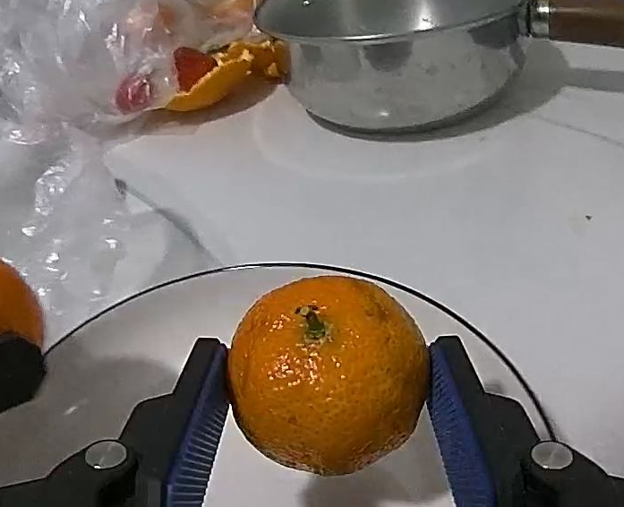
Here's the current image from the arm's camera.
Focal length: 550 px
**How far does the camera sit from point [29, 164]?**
21.6 cm

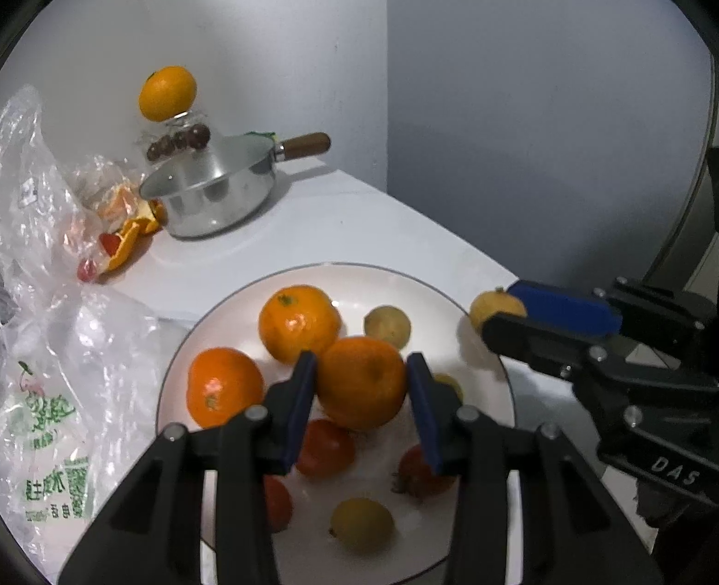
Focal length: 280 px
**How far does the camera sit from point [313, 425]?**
11.0 cm

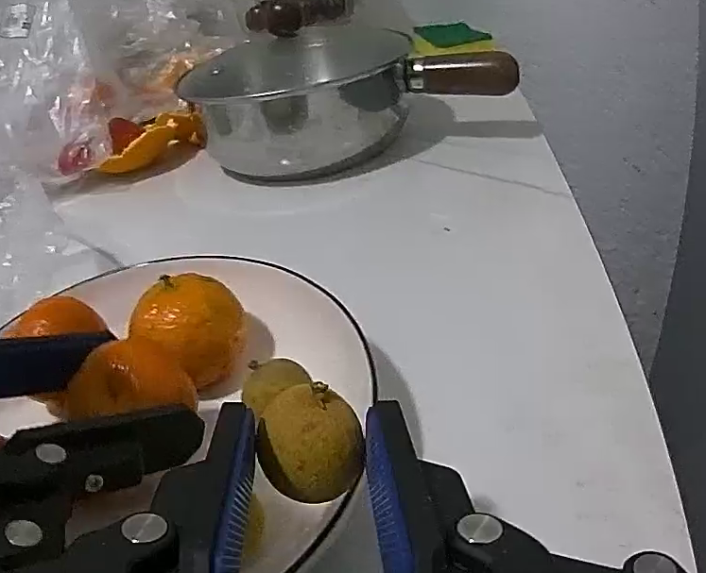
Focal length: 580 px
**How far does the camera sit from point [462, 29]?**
56.4 cm

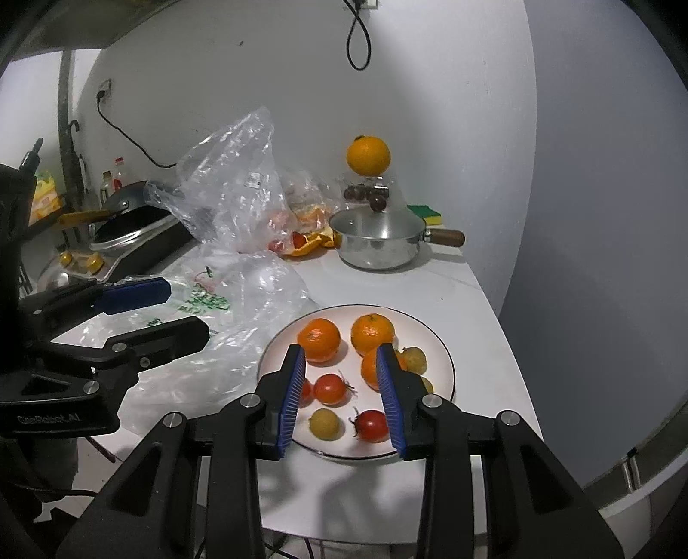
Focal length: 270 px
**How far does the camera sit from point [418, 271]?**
42.0 cm

